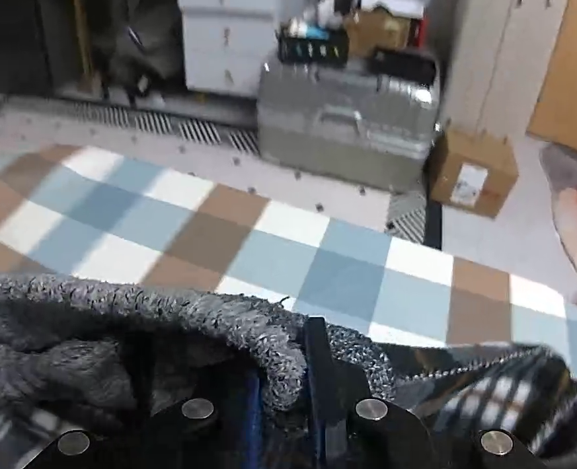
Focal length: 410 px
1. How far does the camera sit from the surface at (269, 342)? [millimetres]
about 96 millimetres
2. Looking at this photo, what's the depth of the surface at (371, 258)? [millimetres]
about 355 millimetres
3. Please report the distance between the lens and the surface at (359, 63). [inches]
about 37 inches
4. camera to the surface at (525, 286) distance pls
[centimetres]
about 34 centimetres
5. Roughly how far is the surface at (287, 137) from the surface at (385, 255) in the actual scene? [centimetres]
about 78 centimetres
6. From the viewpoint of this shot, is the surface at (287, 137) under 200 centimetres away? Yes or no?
yes
